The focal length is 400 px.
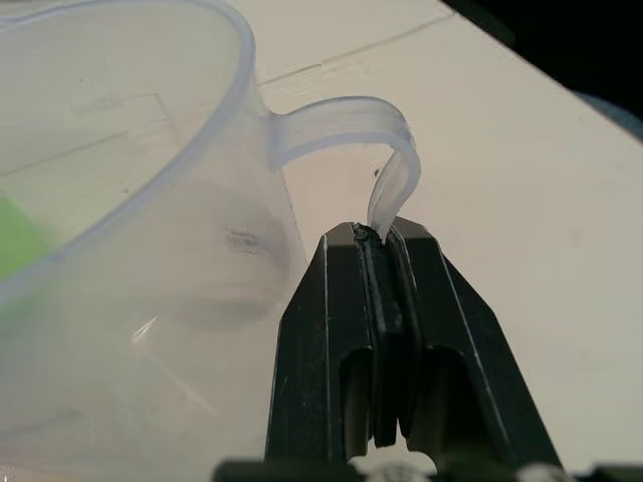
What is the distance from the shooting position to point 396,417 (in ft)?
0.217

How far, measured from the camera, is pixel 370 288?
67 mm

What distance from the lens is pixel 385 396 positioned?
64 mm

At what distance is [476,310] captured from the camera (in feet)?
0.208

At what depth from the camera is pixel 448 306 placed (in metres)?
0.063

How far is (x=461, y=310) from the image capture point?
6.3 cm

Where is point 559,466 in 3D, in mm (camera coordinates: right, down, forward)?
(34, 33, 56)

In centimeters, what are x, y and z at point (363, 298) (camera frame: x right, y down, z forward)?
(0.7, 1.0, 6.4)

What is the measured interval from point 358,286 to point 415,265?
11 mm

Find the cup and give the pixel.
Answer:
(122, 201)

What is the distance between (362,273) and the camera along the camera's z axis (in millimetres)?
68

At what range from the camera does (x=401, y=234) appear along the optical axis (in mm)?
74
